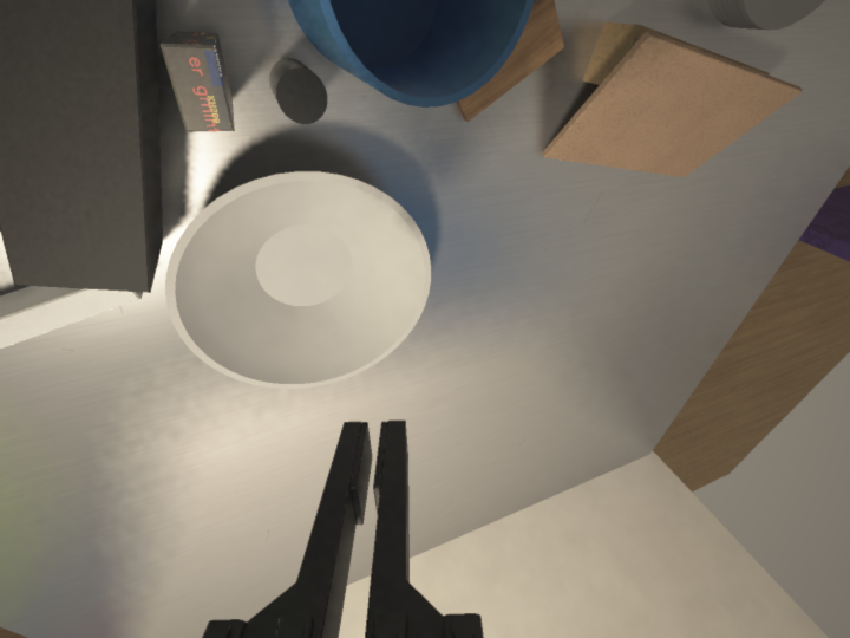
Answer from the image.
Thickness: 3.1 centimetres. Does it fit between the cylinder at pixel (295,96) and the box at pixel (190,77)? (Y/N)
N

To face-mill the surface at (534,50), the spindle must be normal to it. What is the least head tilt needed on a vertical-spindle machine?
approx. 0°

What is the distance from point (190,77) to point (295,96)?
approx. 4.5 centimetres

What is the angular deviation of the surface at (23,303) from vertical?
approx. 0°

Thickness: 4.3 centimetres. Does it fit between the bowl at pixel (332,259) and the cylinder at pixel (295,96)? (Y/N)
N

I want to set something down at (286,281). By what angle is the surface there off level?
approx. 0°

